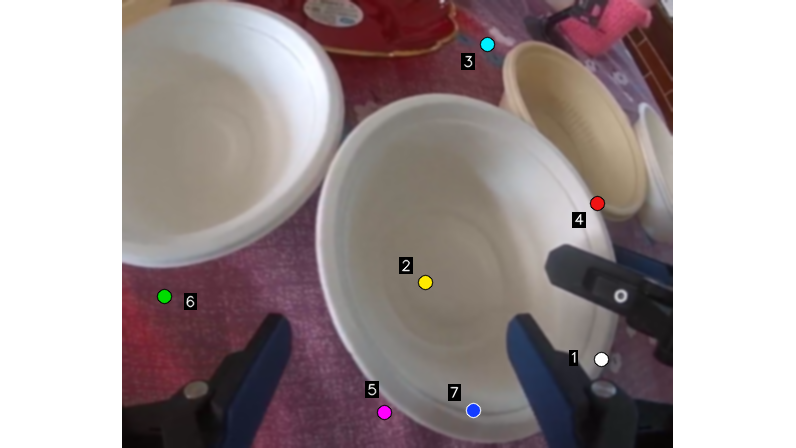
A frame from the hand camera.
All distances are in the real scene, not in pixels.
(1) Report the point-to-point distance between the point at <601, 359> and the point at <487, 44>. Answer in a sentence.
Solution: That's roughly 10.4 inches.
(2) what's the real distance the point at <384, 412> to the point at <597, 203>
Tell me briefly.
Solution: Close to 6.4 inches.
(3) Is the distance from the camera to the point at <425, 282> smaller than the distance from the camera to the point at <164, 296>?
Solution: No
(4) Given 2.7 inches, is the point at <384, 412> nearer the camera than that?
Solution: No
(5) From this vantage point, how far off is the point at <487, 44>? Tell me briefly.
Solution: Depth: 10.7 inches.
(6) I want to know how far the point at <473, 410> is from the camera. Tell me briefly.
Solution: About 4.5 inches.
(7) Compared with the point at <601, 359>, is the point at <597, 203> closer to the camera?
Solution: No
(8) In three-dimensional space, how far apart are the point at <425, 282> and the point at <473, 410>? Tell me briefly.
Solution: Best guess: 2.8 inches.
